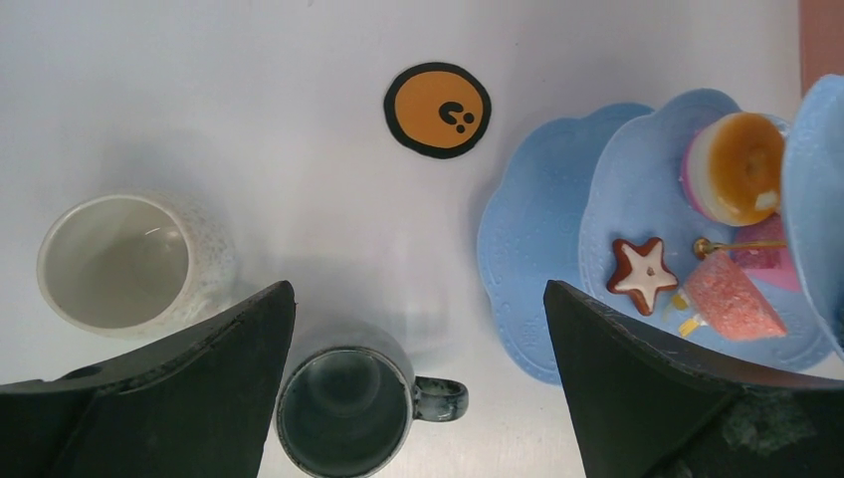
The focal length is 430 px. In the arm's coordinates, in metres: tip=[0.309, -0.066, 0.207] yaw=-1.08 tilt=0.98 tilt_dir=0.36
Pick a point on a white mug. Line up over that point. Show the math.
White mug: at (135, 254)
Going straight down, the gripper lands at: (374, 283)
Offset right in the image ≈ -0.170 m
Offset up in the image ≈ 0.021 m
Image right, in the arm's axes = (cos(yaw), sin(yaw)) = (cos(-1.08), sin(-1.08)) = (0.471, -0.882)
Image up, in the arm's axes = (-sin(yaw), cos(yaw)) = (0.882, 0.471)
Move = offset right × image right + offset up × image up = -0.170 × (0.471, -0.882) + 0.021 × (0.882, 0.471) = (-0.062, 0.160) m
New position = tip + move = (0.309, -0.066) + (-0.062, 0.160) = (0.247, 0.094) m
Length of the move = √((-0.062)² + 0.160²) = 0.172 m
Already lined up (within 0.02 m)? 0.172 ≥ 0.02, so no
